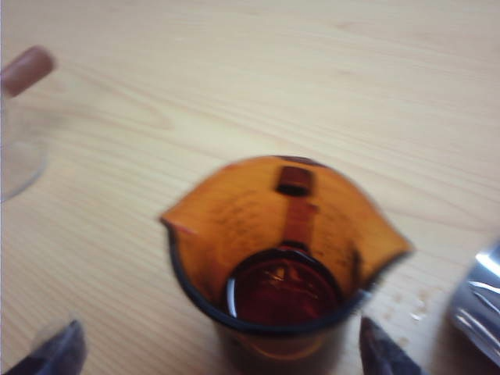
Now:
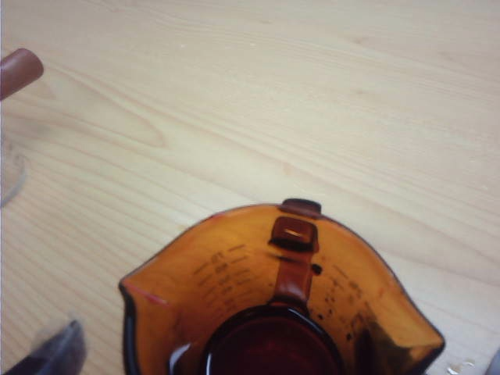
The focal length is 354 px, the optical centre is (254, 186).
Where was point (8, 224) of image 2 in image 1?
[35, 199]
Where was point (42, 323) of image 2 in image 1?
[74, 276]
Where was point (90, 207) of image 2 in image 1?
[107, 182]
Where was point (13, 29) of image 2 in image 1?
[19, 30]
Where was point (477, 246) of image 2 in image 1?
[447, 197]
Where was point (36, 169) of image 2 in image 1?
[55, 153]
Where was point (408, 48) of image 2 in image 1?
[390, 32]
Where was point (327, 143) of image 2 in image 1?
[316, 119]
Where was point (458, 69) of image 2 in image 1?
[436, 49]
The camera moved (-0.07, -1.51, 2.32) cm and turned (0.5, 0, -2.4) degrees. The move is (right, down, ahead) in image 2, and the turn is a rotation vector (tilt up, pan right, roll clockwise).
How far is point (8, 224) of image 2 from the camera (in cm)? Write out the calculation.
Match in image 1: (35, 199)
Lens distortion: small
Without the rotation = (35, 199) rotated by (-0.5, 0, 2.4) degrees = (35, 193)
Shift in y = 193 - 224 = -31 px
Pixels from centre = 193 - 186 = 7 px
Depth = (focal length × move down - pixels from centre × move ahead) / shift = (354 × (-1.51) - 7 × 2.32) / (-31) = (-534.54 - 16.24) / (-31) = -550.78 / (-31) = 17.8 cm
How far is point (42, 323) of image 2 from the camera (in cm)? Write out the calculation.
Match in image 1: (74, 276)
Lens distortion: small
Without the rotation = (74, 276) rotated by (-0.5, 0, 2.4) degrees = (70, 272)
Shift in y = 272 - 323 = -51 px
Pixels from centre = 272 - 186 = 86 px
Depth = (focal length × move down - pixels from centre × move ahead) / shift = (354 × (-1.51) - 86 × 2.32) / (-51) = (-534.54 - 199.52) / (-51) = -734.06 / (-51) = 14.4 cm
